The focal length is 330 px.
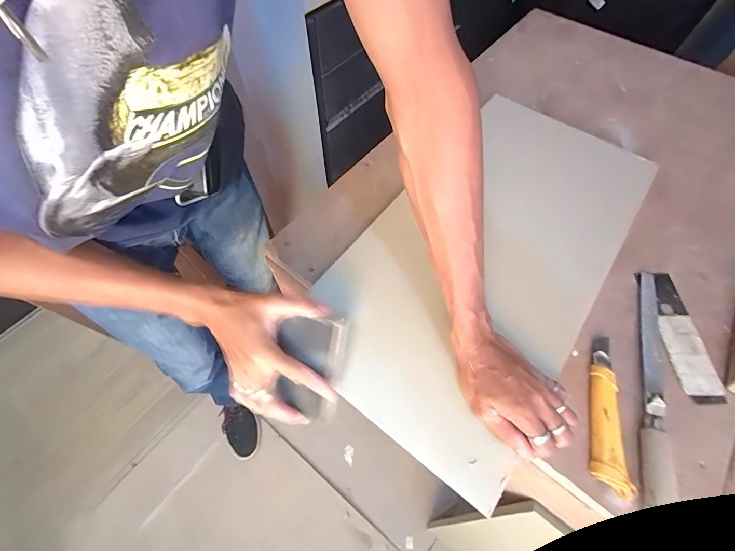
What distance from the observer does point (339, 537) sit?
3.124 feet

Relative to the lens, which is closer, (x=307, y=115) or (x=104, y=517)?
(x=307, y=115)

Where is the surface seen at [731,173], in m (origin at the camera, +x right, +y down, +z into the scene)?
(0.784, -0.220, 0.709)

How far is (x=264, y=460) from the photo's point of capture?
1054mm

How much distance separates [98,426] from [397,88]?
4.325ft

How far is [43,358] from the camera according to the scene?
115.7 cm

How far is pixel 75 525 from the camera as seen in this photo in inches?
38.85

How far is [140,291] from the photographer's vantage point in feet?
1.078

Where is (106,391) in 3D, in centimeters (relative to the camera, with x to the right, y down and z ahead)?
(-86.3, 38.5, 108.6)

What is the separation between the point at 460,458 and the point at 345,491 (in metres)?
0.806

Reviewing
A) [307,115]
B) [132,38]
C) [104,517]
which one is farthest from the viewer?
[104,517]

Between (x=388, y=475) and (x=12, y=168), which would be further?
(x=388, y=475)

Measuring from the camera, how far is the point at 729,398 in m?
0.403

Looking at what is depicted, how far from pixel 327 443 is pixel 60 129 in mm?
1068

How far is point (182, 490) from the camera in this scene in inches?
38.13

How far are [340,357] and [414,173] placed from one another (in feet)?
0.680

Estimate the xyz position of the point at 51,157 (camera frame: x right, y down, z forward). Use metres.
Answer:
(-0.174, -0.065, 0.180)

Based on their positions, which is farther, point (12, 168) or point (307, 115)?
point (307, 115)

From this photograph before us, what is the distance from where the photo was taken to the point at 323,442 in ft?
3.438

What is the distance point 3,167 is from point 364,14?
0.218 meters

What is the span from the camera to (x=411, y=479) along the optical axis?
39.51 inches

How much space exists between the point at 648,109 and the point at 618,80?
0.095m

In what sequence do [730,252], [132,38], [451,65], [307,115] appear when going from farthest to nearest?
[307,115]
[730,252]
[451,65]
[132,38]
